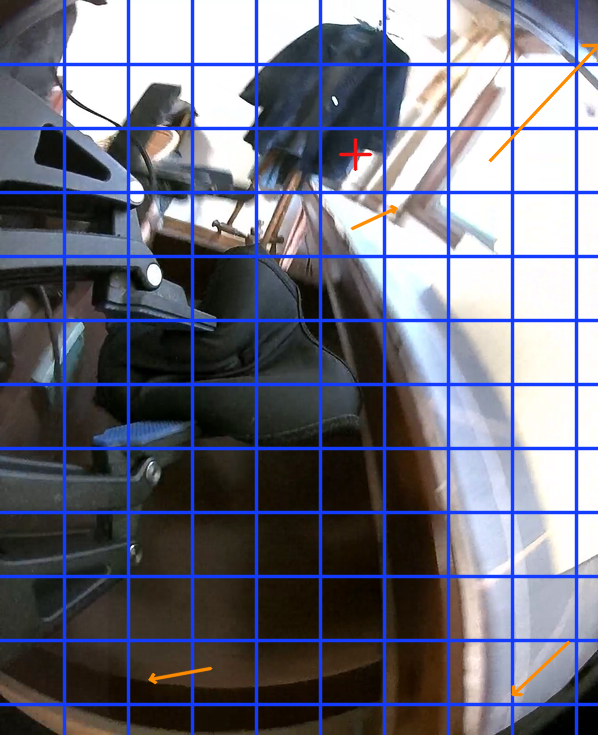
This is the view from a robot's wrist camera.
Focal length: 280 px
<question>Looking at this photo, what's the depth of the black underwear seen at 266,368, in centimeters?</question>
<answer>12.0 cm.</answer>
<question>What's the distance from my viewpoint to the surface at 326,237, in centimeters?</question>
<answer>32.6 cm.</answer>
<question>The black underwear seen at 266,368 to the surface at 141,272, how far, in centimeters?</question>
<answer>6.6 cm.</answer>
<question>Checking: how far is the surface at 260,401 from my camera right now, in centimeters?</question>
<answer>10.9 cm.</answer>
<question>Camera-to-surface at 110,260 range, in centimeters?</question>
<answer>5.7 cm.</answer>
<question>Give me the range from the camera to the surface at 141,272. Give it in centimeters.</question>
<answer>7.1 cm.</answer>
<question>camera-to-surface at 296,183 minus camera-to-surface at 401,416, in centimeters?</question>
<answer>99.2 cm.</answer>
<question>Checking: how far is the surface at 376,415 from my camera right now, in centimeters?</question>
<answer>18.4 cm.</answer>
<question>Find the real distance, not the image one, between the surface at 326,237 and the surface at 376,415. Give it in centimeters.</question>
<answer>24.5 cm.</answer>
